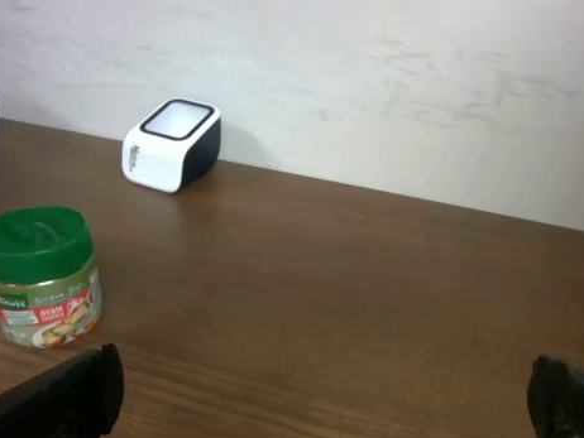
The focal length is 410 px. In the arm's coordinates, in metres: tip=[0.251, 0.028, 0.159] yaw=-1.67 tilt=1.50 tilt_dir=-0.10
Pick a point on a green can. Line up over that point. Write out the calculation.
Green can: pixel (33, 240)
Spot straight below the gripper: below the image
Offset right in the image ≈ -0.178 m
Offset up in the image ≈ 0.160 m
Image right, in the arm's axes = (cos(yaw), sin(yaw)) = (cos(-1.67), sin(-1.67)) = (-0.099, -0.995)
Image up, in the arm's axes = (-sin(yaw), cos(yaw)) = (0.995, -0.099)
Move = offset right × image right + offset up × image up = -0.178 × (-0.099, -0.995) + 0.160 × (0.995, -0.099) = (0.177, 0.161) m
Goal = tip + move = (0.251, 0.028) + (0.177, 0.161) = (0.428, 0.189) m
Distance to move = √(0.177² + 0.161²) = 0.239 m
Already lined up (within 0.02 m)? 0.239 ≥ 0.02, so no
